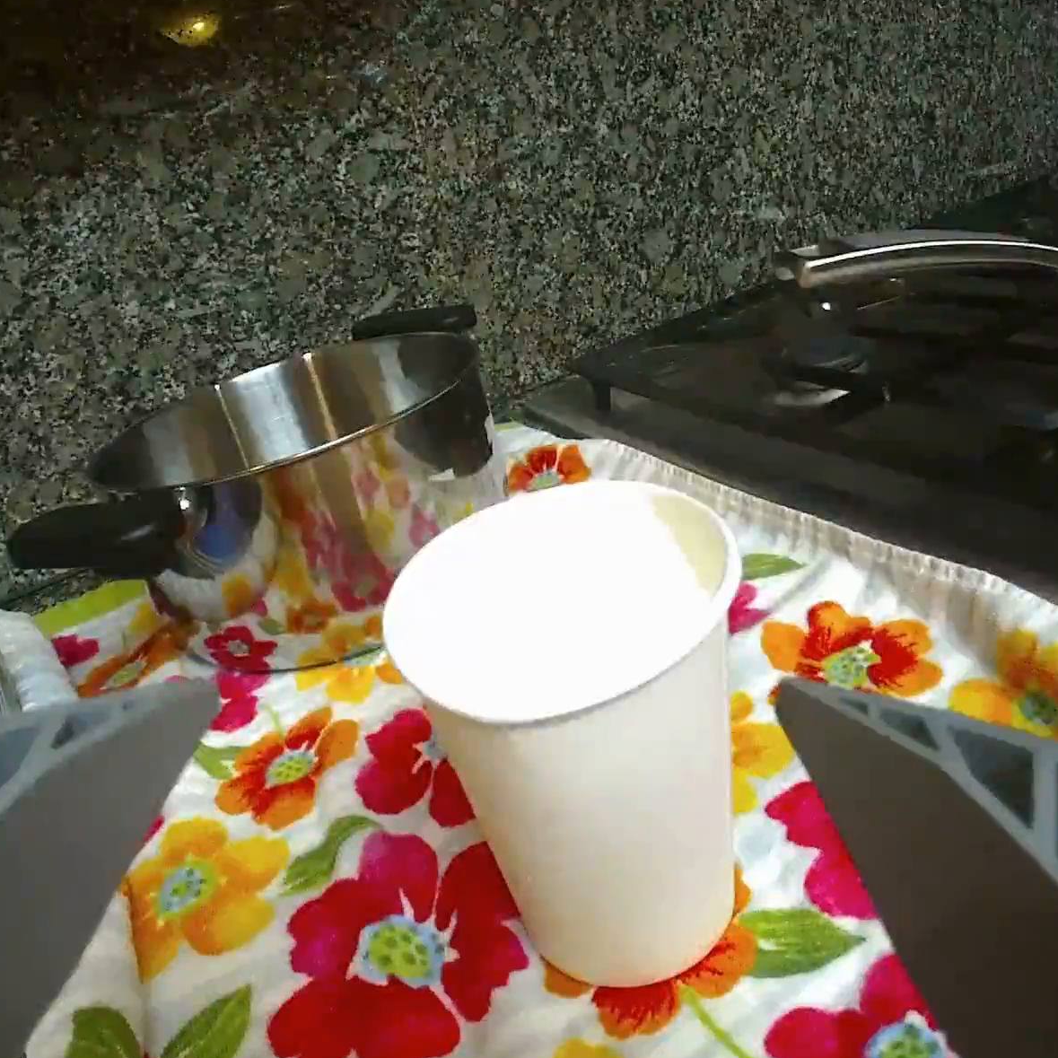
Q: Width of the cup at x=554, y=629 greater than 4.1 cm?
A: yes
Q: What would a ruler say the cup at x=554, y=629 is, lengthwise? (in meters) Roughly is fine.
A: 0.12 m
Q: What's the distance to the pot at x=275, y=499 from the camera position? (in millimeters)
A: 335 mm
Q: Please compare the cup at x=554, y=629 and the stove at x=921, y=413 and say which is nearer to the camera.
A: the cup
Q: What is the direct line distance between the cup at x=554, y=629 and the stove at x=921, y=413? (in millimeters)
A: 299 mm
